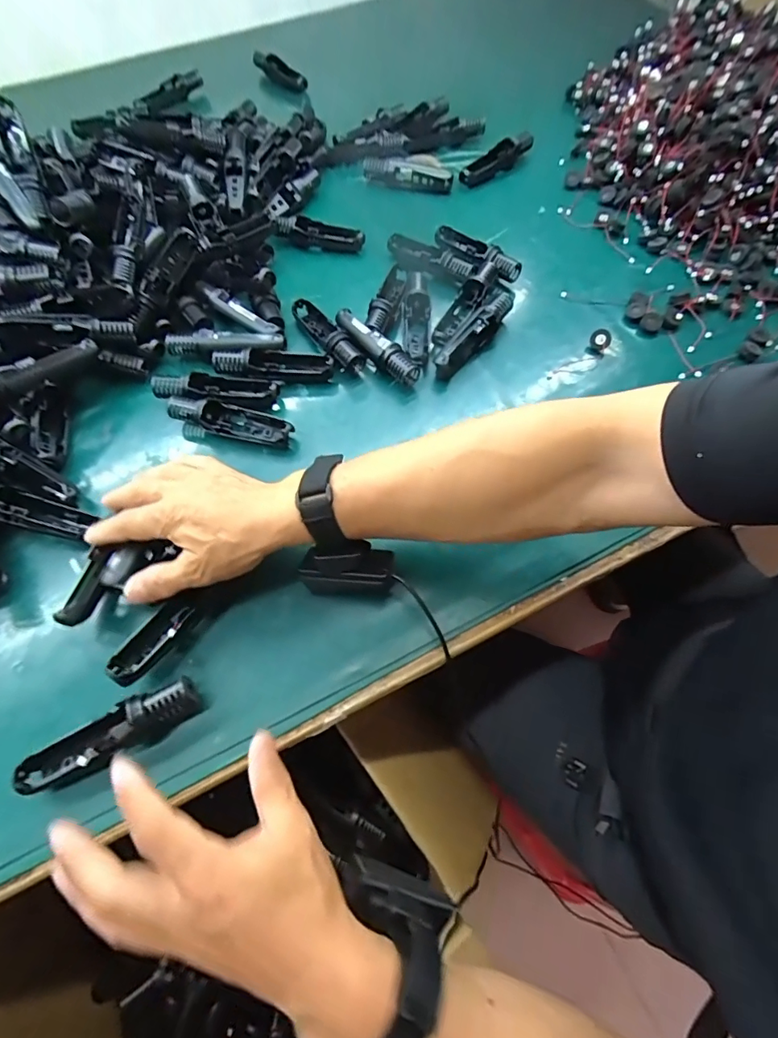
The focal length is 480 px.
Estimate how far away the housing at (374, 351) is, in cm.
49.9
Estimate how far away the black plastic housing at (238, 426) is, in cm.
45.9
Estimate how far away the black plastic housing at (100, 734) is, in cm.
33.6
